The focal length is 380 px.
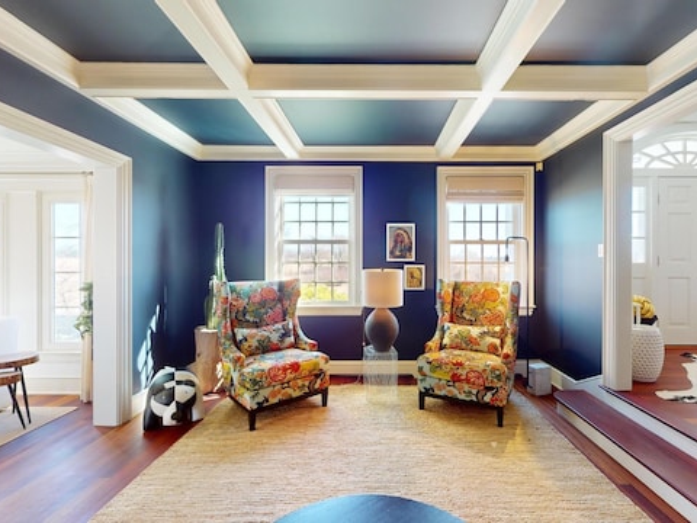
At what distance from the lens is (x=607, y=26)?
2.00 meters

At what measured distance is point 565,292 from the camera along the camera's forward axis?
3702 millimetres

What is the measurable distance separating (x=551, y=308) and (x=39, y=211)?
5.44m

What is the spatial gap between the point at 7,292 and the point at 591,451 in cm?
541

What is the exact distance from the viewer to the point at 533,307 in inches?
166

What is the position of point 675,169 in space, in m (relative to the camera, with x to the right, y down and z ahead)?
(3.97, -1.12, 4.28)

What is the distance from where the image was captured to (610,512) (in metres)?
1.86

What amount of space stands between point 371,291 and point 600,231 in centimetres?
206

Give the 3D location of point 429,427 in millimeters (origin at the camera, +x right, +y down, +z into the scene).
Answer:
(640, 1296, 2919)

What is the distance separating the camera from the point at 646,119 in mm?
2506

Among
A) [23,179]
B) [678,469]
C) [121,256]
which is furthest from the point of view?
[23,179]

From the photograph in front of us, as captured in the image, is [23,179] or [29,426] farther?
[23,179]

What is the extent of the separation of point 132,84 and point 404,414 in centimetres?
318

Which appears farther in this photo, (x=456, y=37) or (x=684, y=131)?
(x=684, y=131)

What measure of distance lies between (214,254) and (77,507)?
8.95ft

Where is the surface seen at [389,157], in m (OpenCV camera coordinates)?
(0.50, -1.20, 4.36)

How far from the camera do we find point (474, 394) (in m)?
2.99

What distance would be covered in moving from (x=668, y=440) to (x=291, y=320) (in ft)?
10.1

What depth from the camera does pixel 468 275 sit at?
4467 millimetres

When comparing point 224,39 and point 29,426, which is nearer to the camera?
point 224,39

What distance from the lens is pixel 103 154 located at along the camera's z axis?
303cm

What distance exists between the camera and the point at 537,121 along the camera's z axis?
3.34 m

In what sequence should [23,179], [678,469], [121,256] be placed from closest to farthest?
[678,469] → [121,256] → [23,179]
